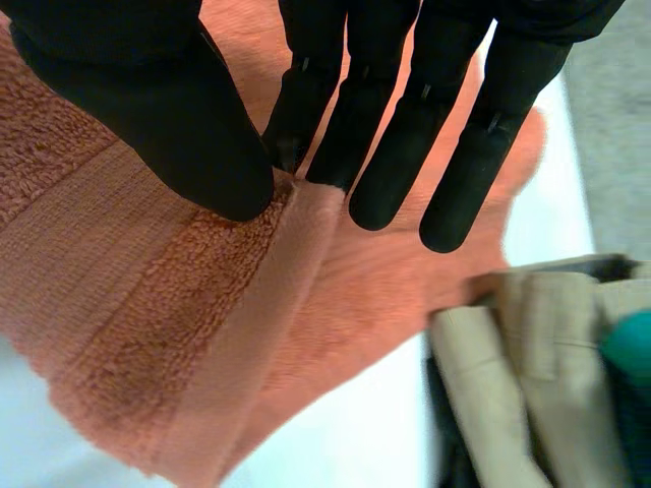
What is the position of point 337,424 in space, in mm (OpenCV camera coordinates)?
(7, 87, 188)

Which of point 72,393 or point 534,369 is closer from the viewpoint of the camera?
point 72,393

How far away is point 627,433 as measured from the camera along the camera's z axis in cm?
19.3

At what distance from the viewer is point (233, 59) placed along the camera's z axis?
0.571 ft

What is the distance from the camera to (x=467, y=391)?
210mm

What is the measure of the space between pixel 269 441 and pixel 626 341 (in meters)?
0.170

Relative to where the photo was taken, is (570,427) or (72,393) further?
(570,427)

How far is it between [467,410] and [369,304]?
74mm

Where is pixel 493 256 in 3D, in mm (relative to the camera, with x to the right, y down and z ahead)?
(135, 13, 313)

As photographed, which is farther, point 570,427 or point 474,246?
point 474,246

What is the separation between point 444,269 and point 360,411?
0.111 m

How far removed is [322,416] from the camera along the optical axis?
0.183 meters

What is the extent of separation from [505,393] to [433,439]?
0.177ft

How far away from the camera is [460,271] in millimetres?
277

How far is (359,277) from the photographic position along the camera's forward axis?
0.691ft

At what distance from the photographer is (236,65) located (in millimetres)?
175

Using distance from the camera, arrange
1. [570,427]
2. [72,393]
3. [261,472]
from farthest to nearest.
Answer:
[570,427] > [261,472] > [72,393]

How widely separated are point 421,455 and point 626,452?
0.322ft

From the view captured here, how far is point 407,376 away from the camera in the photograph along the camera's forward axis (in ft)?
0.743

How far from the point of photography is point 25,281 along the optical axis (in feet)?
0.372

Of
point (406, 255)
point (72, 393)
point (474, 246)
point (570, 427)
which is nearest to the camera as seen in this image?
point (72, 393)

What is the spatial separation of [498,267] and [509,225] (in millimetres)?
49

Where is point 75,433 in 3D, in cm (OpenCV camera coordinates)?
(-7.4, 5.8, 12.0)
